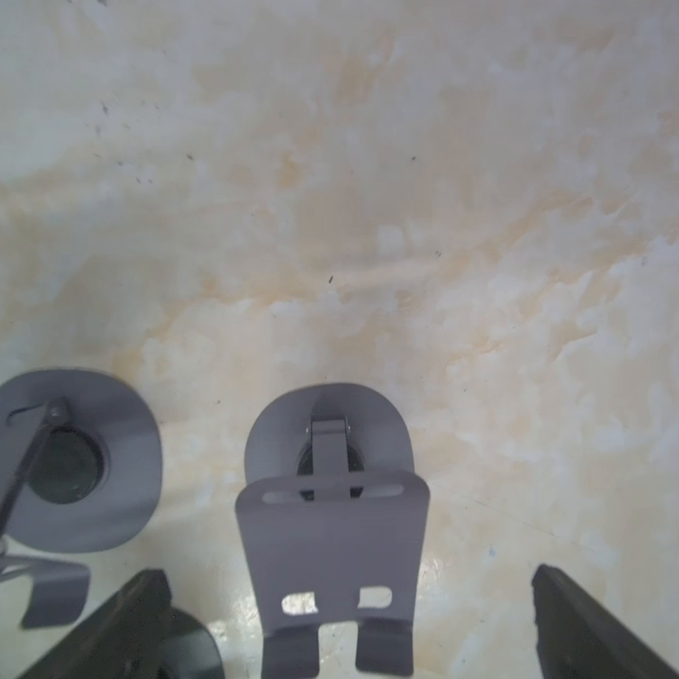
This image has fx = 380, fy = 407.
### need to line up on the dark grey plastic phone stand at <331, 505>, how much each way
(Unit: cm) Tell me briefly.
The move is 0.7 cm left and 0.1 cm up.

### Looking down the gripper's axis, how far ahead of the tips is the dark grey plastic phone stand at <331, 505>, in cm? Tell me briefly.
Estimated 2.1 cm.

